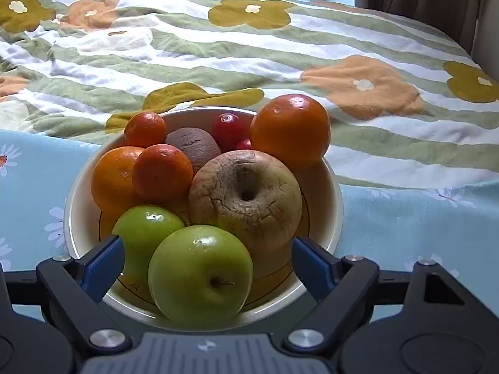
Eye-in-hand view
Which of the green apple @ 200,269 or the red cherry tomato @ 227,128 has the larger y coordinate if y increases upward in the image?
The red cherry tomato.

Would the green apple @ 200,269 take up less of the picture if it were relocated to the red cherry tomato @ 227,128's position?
Yes.

